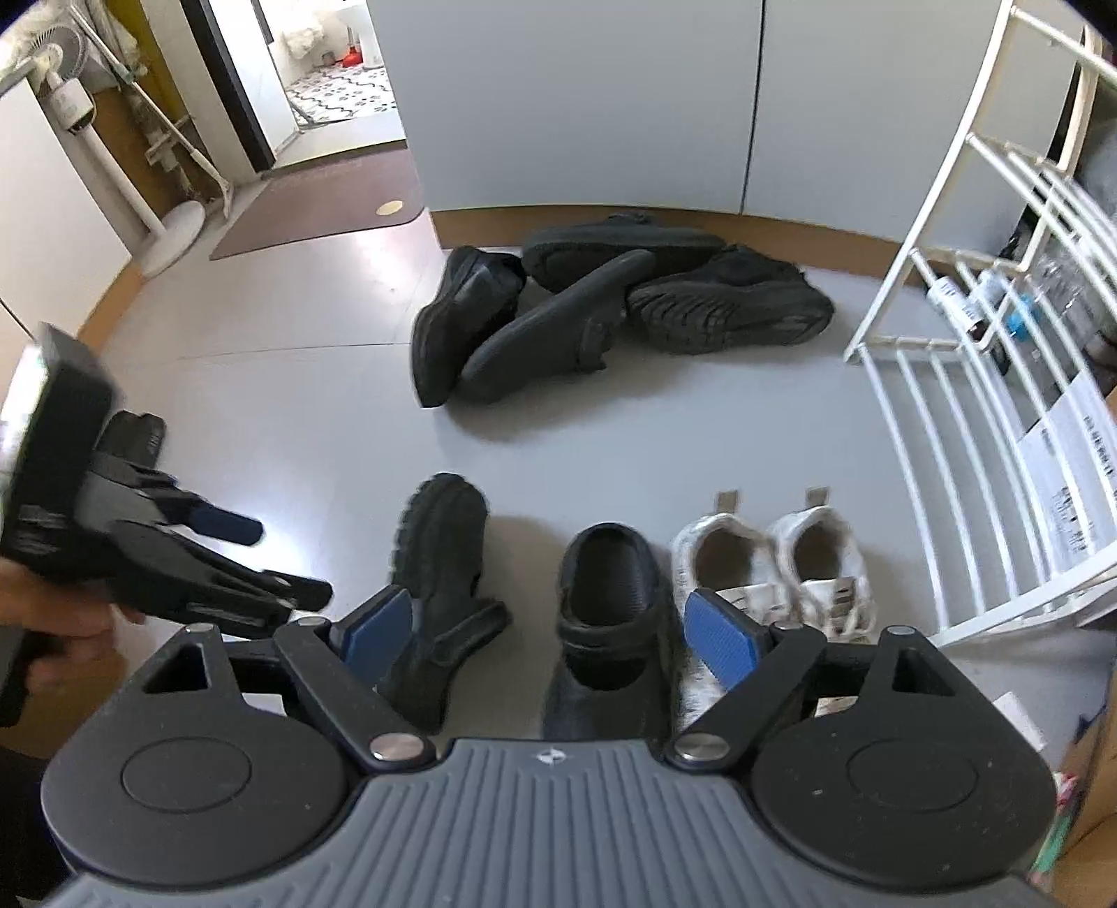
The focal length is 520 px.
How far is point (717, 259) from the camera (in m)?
0.627
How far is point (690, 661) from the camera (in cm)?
42.8
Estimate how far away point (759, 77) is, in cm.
46.9
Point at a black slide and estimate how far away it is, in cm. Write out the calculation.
Pixel: (564, 335)
Edges: (543, 304), (584, 371)
Span in pixels = sqrt((584 - 543)^2 + (371 - 304)^2) = 79 px
Actual span ≈ 9.5 cm
Depth = focal length * actual span / span in pixels = 520 * 9.5 / 79 = 62.5 cm
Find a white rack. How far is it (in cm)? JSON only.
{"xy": [951, 395], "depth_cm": 54.9}
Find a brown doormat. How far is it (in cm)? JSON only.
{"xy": [327, 200], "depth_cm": 99.5}
